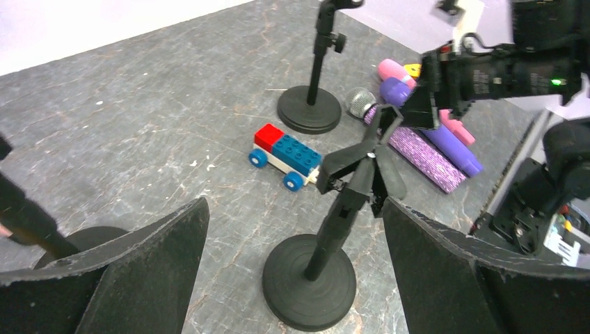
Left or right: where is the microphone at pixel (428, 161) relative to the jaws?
Right

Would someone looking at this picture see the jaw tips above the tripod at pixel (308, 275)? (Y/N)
Y

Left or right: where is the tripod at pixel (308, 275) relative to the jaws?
Right

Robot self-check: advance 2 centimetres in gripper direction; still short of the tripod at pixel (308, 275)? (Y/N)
Y

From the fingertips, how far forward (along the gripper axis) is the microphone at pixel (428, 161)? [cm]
21.7 centimetres

